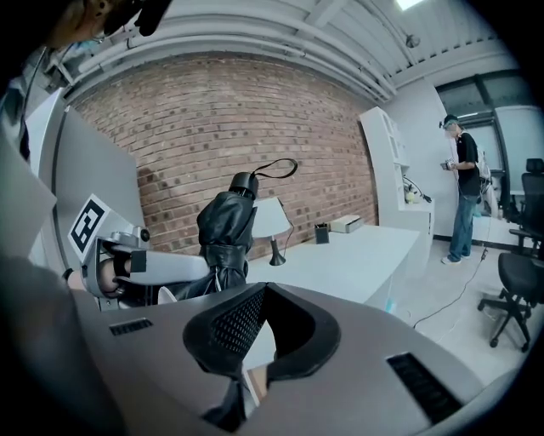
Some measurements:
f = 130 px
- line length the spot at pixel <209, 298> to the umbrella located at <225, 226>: 74 millimetres.
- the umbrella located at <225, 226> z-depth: 133 millimetres.
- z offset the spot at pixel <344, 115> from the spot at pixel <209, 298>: 984 millimetres.
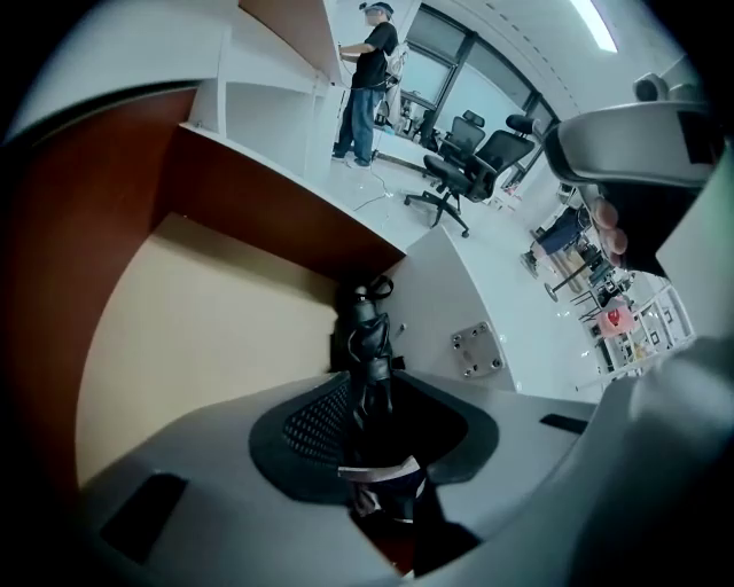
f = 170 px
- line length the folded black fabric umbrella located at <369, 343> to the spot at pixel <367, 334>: 9 millimetres.
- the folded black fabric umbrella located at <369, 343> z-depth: 156 millimetres.
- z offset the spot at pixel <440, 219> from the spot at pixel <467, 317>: 1307 millimetres.
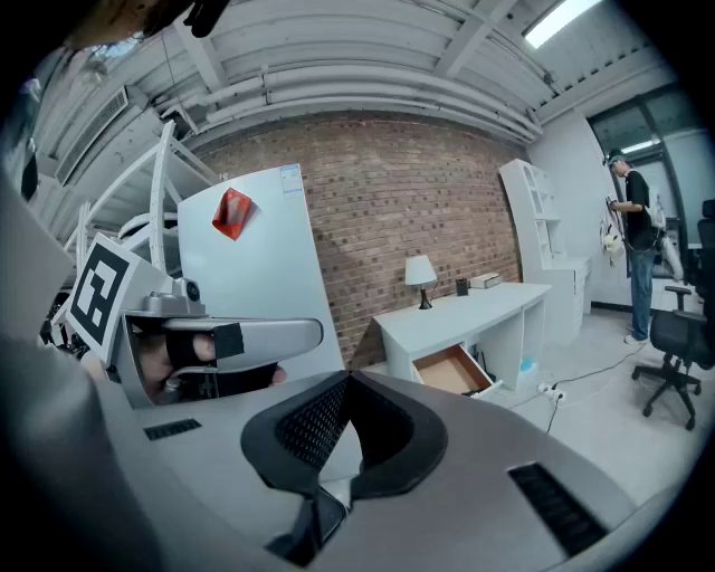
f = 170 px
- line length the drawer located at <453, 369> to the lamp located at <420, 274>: 576 millimetres.
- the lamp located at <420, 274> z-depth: 1011 millimetres.
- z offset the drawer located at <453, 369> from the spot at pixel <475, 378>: 101 millimetres.
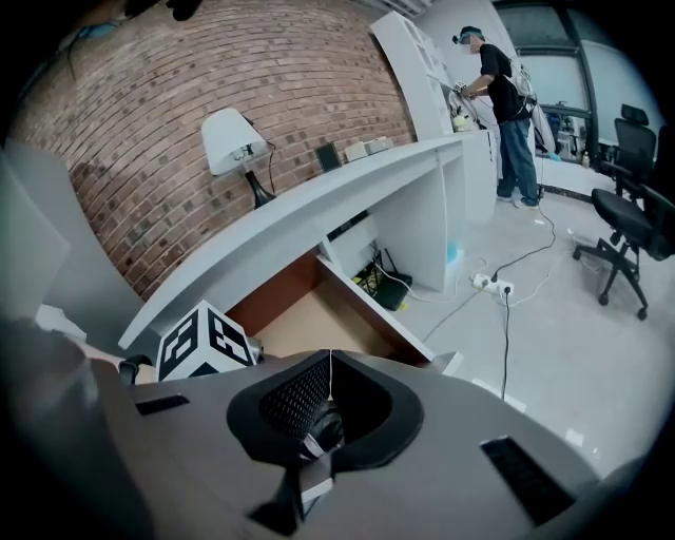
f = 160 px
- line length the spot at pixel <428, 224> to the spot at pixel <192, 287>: 765 millimetres.
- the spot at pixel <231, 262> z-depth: 195 millimetres.
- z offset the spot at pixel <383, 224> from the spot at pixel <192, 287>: 647 millimetres.
